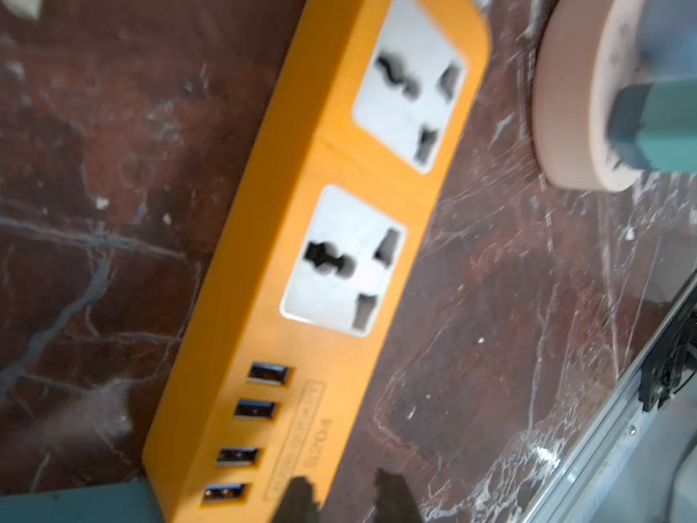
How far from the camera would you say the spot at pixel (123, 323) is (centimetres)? 11 centimetres.
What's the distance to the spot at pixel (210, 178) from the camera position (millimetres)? 114 millimetres.
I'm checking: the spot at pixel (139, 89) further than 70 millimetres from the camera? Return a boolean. True
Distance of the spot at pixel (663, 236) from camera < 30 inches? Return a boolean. True
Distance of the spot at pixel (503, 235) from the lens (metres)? 0.21 metres.
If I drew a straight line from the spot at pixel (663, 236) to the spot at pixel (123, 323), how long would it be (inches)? 18 inches.
